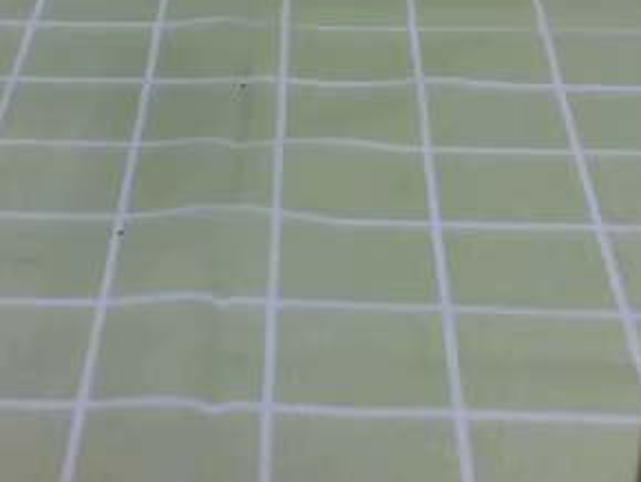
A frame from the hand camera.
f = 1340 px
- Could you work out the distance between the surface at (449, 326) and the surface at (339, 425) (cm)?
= 4.9
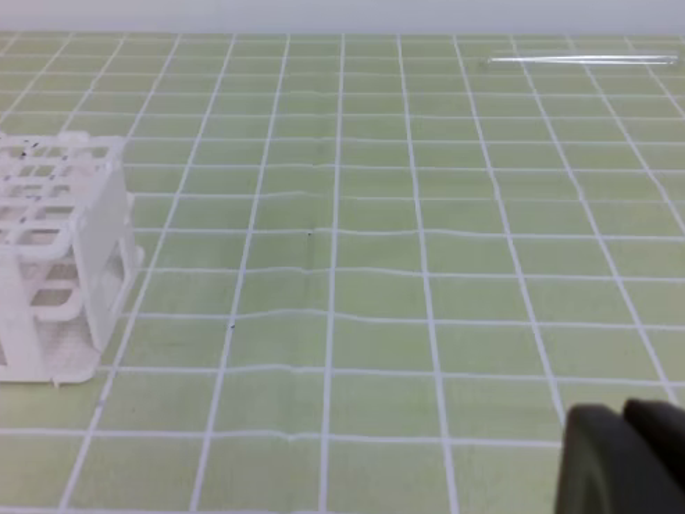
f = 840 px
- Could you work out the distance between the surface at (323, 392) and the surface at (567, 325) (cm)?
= 12.3
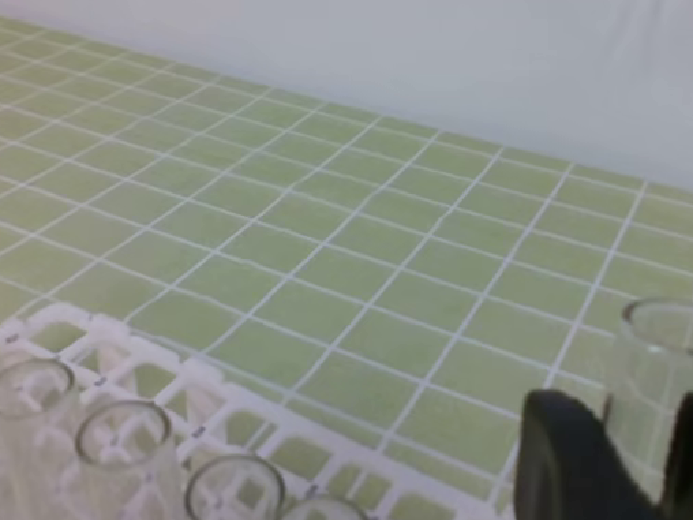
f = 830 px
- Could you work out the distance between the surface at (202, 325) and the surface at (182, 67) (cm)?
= 36.1
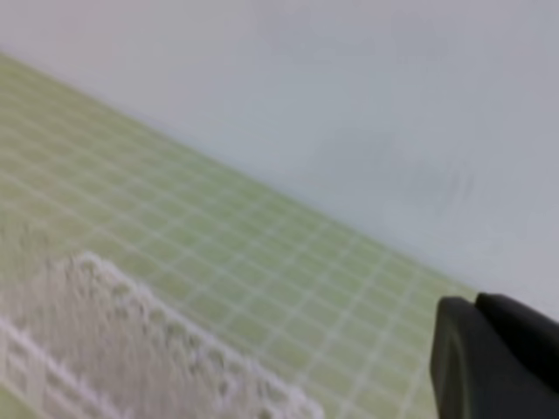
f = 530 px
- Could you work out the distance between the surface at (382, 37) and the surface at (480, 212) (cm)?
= 25.2
